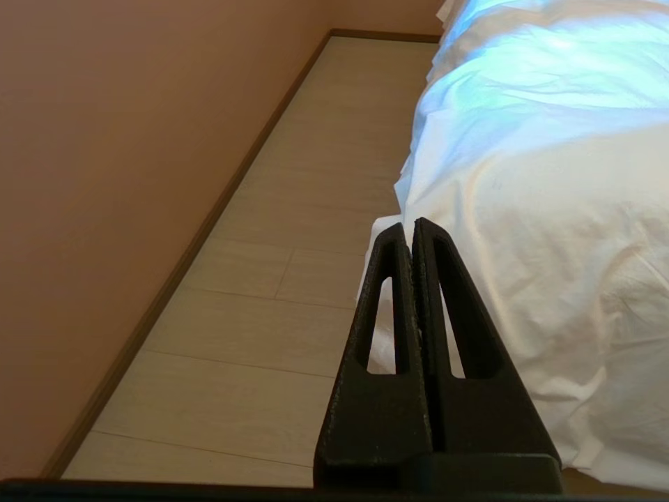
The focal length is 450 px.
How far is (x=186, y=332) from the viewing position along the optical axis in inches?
44.71

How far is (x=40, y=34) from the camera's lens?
30.17 inches

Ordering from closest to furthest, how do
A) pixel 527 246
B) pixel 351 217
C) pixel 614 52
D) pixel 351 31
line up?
pixel 527 246 → pixel 614 52 → pixel 351 217 → pixel 351 31

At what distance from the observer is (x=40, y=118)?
2.562 ft

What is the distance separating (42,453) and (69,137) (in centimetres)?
57.3

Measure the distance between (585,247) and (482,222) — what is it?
12.3cm

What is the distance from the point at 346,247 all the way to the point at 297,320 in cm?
29.2

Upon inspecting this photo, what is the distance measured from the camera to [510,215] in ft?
1.745

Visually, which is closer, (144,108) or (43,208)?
(43,208)

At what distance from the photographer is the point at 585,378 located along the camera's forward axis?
55.1 cm

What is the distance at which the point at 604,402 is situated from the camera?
55.9 cm

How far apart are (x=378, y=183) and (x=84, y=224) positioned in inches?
36.67

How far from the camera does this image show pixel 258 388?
1.016 meters

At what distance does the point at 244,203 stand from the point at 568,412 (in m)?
1.180

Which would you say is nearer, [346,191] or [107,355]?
[107,355]

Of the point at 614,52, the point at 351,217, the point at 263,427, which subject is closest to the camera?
the point at 614,52

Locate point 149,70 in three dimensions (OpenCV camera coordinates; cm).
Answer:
(-41.2, -40.5, 104.9)

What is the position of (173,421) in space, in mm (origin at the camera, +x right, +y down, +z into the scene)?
(-336, 357, 970)

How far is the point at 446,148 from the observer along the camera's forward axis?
0.629 m

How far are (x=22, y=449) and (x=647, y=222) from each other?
1.020m

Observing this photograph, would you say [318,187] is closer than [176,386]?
No

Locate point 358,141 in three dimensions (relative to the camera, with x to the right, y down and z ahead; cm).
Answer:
(9.7, -42.9, 176.7)

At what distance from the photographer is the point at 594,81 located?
0.692 meters
